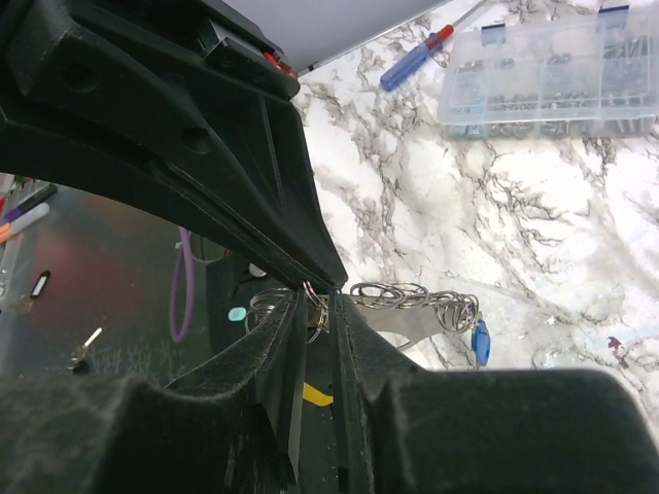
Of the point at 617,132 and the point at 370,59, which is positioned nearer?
the point at 617,132

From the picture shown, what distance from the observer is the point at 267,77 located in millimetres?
151

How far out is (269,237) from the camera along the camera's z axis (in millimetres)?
144

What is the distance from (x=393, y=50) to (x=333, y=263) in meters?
0.516

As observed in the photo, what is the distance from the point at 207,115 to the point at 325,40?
59.6cm

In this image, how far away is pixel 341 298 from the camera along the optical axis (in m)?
0.132

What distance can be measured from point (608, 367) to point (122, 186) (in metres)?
0.350

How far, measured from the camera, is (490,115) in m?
0.420

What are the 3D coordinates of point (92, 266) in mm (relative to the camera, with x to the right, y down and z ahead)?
(-362, 24, 603)

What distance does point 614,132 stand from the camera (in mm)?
387

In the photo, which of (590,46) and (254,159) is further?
(590,46)

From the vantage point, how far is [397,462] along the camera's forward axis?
0.029 meters

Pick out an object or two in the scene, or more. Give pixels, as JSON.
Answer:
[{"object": "blue-headed key", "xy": [480, 343]}]

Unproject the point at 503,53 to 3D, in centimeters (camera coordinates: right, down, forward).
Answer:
(20.4, -23.6, 47.9)

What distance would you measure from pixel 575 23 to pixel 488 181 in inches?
8.19

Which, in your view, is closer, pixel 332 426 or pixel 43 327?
pixel 332 426

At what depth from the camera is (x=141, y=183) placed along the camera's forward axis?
126mm

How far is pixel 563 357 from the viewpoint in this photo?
32.2 centimetres
